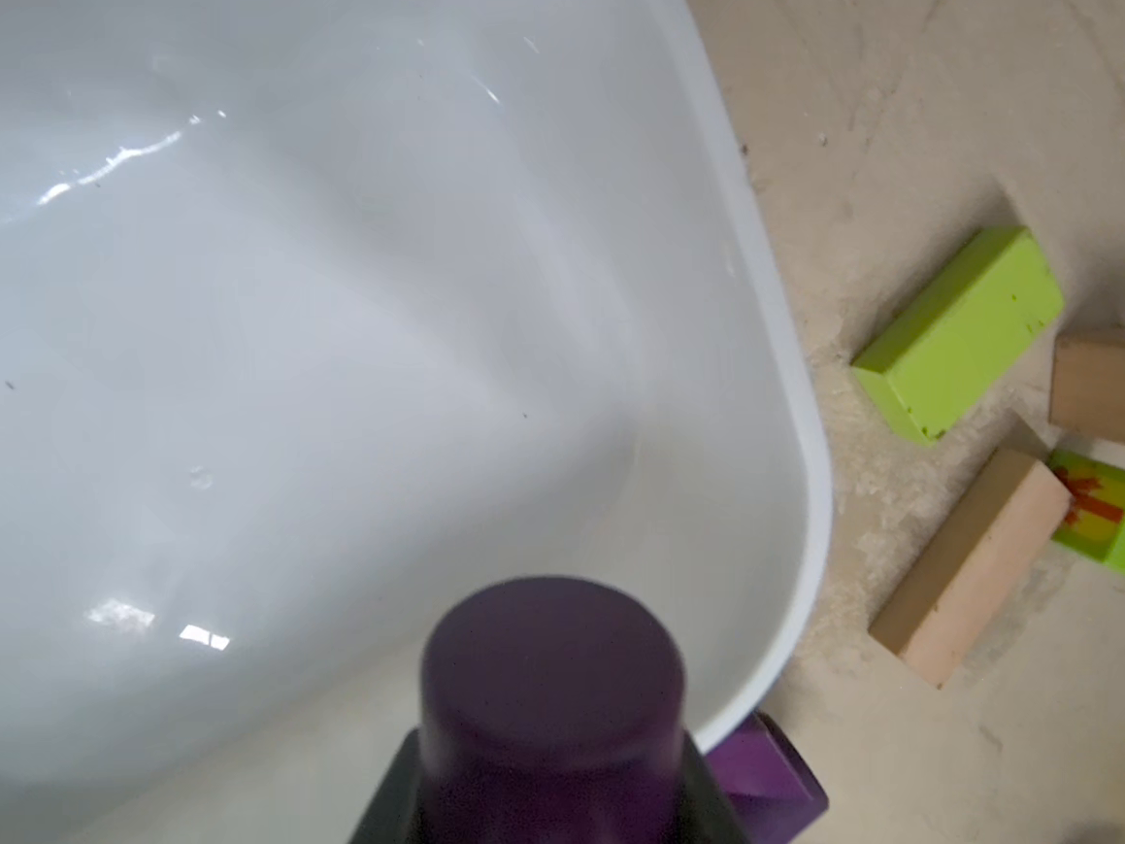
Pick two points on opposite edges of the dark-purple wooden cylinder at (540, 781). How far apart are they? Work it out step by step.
Actual span ≈ 2.8 cm
Edges: (421, 781), (678, 781)
Span in the image = 678 - 421 = 257 px
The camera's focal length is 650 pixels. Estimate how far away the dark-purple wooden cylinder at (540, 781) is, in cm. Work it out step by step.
Distance from the camera = focal length * actual span / span in the image = 650 * 2.8 / 257 = 7.1 cm
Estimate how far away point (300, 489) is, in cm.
16.2
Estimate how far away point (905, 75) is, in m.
0.186
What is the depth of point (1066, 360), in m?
0.214
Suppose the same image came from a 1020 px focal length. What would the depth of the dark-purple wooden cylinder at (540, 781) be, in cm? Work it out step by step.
Distance from the camera = focal length * actual span / span in the image = 1020 * 2.8 / 257 = 11.1 cm
